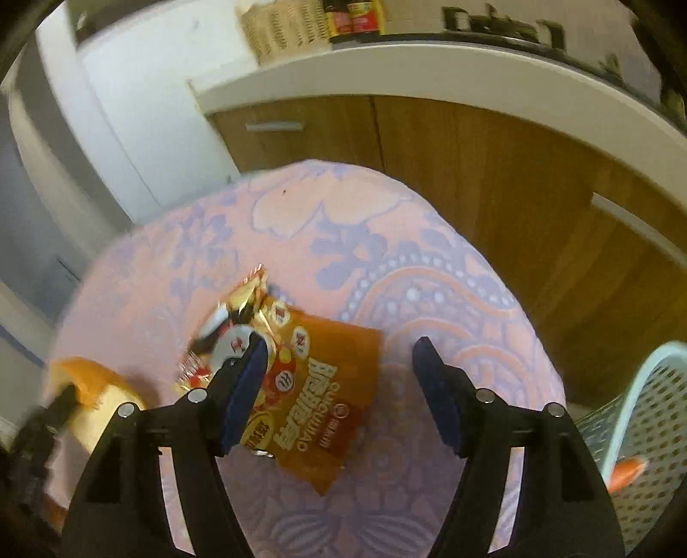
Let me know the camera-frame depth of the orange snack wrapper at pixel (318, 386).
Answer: Approximately 11.2 centimetres
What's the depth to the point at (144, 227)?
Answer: Approximately 26.8 centimetres
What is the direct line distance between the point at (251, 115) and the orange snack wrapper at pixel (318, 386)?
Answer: Approximately 41.9 centimetres
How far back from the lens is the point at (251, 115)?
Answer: Approximately 35.3 centimetres
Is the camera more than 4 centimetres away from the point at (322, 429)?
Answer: Yep
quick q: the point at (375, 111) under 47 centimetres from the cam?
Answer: Yep
